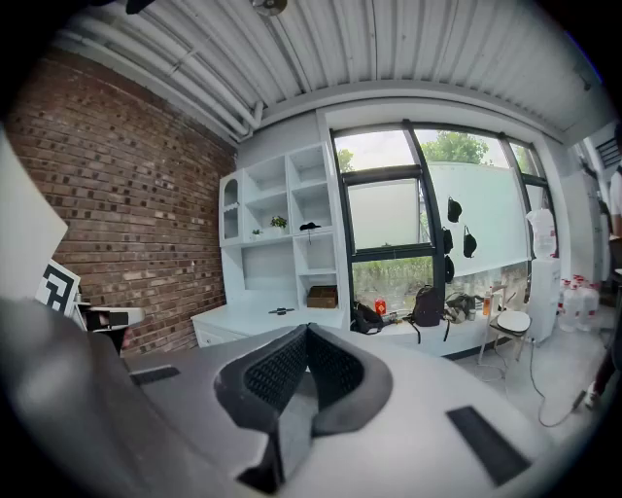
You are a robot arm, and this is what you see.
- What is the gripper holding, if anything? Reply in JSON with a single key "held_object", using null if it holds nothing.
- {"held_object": null}
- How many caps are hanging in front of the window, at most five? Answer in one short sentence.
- There are four dark caps hanging there.
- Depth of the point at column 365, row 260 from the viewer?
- Around 1384 mm
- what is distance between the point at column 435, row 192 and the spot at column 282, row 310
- Around 1839 mm
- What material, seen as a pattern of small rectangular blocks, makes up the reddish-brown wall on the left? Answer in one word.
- Brick
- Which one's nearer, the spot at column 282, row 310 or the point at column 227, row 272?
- The spot at column 282, row 310
